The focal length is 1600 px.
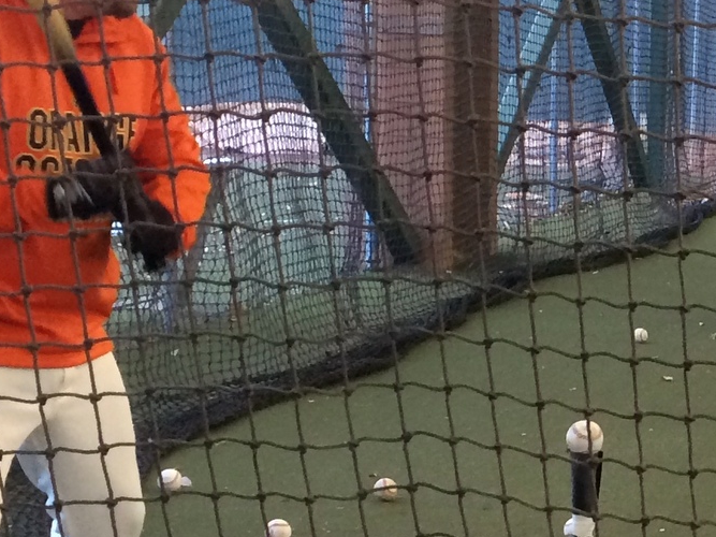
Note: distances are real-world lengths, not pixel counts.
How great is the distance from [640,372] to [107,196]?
420cm

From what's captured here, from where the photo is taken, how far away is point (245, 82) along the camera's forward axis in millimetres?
6977

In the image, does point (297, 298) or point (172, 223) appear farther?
point (297, 298)

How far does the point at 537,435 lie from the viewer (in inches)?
212

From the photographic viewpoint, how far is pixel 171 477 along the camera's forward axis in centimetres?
444

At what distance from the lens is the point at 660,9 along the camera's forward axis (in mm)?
9897

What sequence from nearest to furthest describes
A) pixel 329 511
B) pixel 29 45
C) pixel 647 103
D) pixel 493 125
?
pixel 493 125 < pixel 29 45 < pixel 329 511 < pixel 647 103

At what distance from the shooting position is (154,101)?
106 inches

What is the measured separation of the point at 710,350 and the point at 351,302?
1.75 meters

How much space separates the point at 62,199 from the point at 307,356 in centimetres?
404

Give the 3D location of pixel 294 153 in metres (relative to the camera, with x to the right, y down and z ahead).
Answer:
(-0.27, -0.49, 6.94)

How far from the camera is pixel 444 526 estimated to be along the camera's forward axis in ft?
14.2

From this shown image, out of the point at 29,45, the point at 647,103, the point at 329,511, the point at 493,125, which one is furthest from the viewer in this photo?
the point at 647,103

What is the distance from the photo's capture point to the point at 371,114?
7.09 feet

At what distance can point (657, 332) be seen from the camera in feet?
23.2

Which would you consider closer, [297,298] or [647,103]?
[297,298]

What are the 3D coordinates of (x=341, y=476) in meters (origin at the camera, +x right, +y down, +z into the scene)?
(-0.05, 0.65, 4.99)

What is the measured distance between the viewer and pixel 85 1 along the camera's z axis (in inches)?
91.7

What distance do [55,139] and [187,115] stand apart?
204mm

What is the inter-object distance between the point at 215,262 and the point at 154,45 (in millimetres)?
4014

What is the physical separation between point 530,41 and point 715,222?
239cm

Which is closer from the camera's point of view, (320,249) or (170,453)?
(170,453)

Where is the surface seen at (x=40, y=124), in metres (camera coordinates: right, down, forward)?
(-0.48, -0.22, 2.50)
